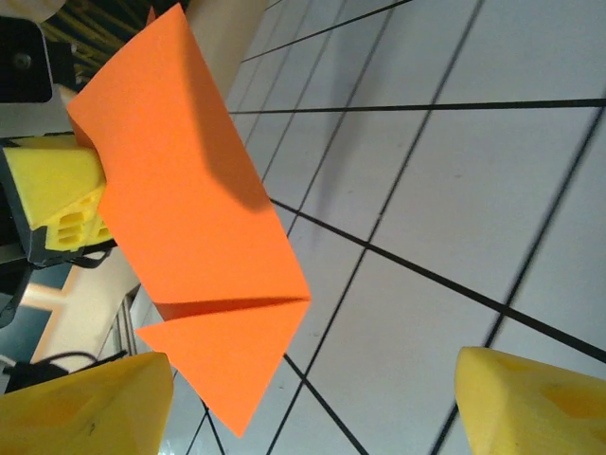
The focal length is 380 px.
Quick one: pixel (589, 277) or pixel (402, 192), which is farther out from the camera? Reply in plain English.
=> For pixel (402, 192) versus pixel (589, 277), the deeper object is pixel (402, 192).
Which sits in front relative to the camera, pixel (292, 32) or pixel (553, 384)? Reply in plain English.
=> Comparing how far pixel (292, 32) and pixel (553, 384) are from the camera, the nearer is pixel (553, 384).
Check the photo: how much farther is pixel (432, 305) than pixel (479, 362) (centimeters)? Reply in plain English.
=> Pixel (432, 305) is farther from the camera than pixel (479, 362) by 11.5 cm.
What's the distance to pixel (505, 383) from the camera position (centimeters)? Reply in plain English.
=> The photo places pixel (505, 383) at a depth of 7.0 cm.
